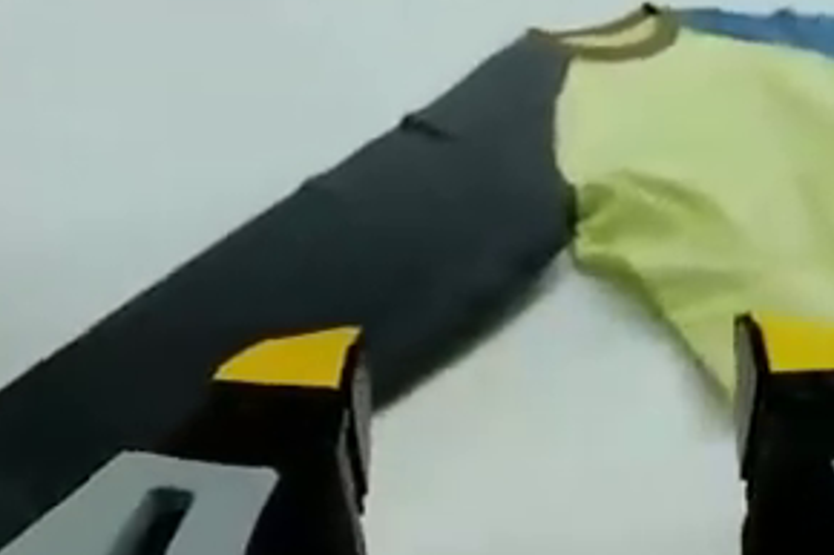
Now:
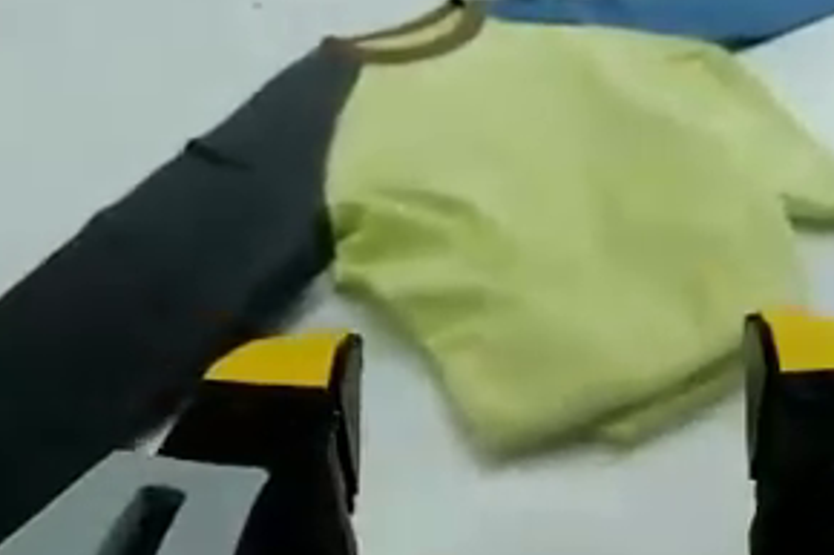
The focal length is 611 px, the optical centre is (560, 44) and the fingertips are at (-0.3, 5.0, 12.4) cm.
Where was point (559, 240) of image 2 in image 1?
[780, 235]
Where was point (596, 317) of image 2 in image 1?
[825, 307]
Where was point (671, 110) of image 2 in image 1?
out of view
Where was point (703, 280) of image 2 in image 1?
out of view
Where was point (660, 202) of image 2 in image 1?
out of view
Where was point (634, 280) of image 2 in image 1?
out of view
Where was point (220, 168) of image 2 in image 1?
[444, 143]
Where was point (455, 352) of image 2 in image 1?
[700, 329]
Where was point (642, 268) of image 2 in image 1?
out of view
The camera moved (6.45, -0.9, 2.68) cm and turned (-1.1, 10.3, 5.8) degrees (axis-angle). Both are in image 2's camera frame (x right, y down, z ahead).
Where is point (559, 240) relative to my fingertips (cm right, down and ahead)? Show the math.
In image 1: (780, 235)
Lens distortion: too large to triangulate
Estimated depth ≈ 26.8 cm
Right of the camera ≈ 0.0 cm
Down from the camera ≈ 8.9 cm
From the fingertips = (right, down, depth) − fingertips = (0.0, 8.9, 26.8) − (-0.3, 5.0, 12.4) = (0.3, 3.9, 14.4) cm
If I closed now, would that point be between the fingertips? no
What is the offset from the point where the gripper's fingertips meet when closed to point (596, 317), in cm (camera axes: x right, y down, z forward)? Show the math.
In image 1: (825, 307)
Lens distortion: too large to triangulate
Estimated depth ≈ 20.6 cm
Right of the camera ≈ 1.3 cm
Down from the camera ≈ 9.9 cm
From the fingertips = (right, down, depth) − fingertips = (1.3, 9.9, 20.6) − (-0.3, 5.0, 12.4) = (1.6, 4.9, 8.2) cm
If I closed now, would that point be between the fingertips? no
